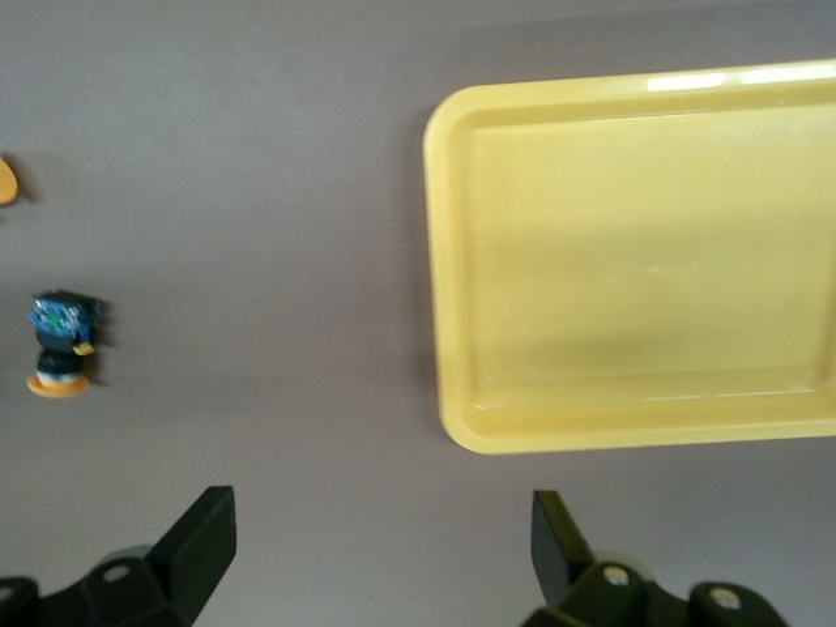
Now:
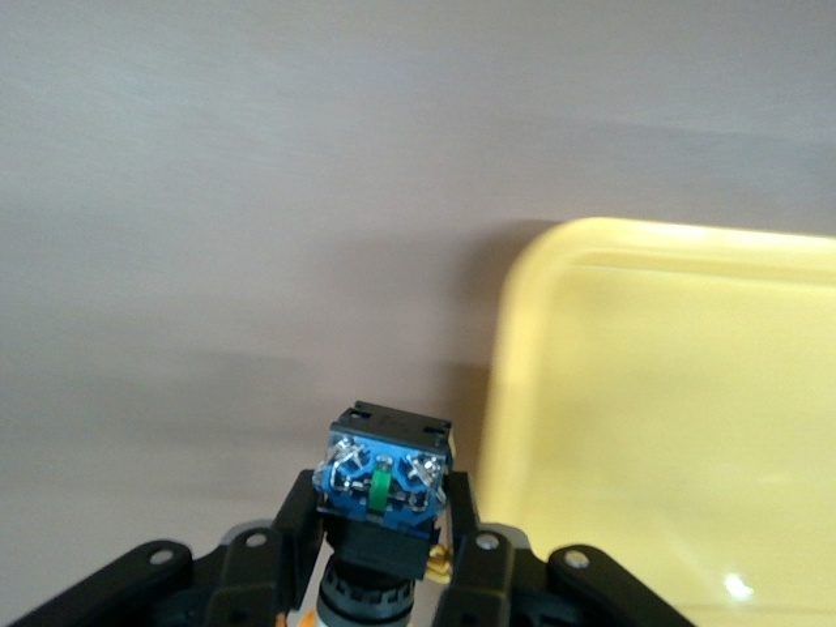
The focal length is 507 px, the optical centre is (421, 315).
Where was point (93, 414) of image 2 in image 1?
[192, 279]
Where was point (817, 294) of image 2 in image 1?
[667, 121]
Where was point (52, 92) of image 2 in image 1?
[142, 72]
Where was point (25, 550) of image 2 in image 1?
[165, 377]
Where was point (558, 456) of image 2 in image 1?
[500, 269]
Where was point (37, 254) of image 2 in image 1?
[146, 177]
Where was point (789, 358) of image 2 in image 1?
[657, 173]
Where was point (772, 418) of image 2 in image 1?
[655, 221]
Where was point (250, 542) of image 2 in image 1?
on the gripper
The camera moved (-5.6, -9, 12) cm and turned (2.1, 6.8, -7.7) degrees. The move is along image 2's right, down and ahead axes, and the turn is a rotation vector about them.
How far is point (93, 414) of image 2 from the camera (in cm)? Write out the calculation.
In image 1: (192, 279)
Lens distortion: small
Without the rotation = (192, 279) rotated by (-2.1, -6.8, 7.7) degrees = (122, 260)
Disparity in y = 260 - 414 = -154 px
Pixels from centre = 260 - 315 = -55 px
Depth = (focal length * move down - pixels from centre * move ahead) / disparity = (507 * (-9) - (-55) * 12) / (-154) = (-4563 - (-660)) / (-154) = -3903 / (-154) = 25.3 cm
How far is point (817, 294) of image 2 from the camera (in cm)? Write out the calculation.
In image 1: (667, 121)
Lens distortion: small
Without the rotation = (667, 121) rotated by (-2.1, -6.8, 7.7) degrees = (615, 180)
Disparity in x = 615 - 817 = -202 px
Pixels from centre = 615 - 421 = 194 px
Depth = (focal length * move right - pixels from centre * move ahead) / disparity = (507 * (-5.6) - 194 * 12) / (-202) = (-2839.2 - 2328) / (-202) = -5167.2 / (-202) = 25.6 cm
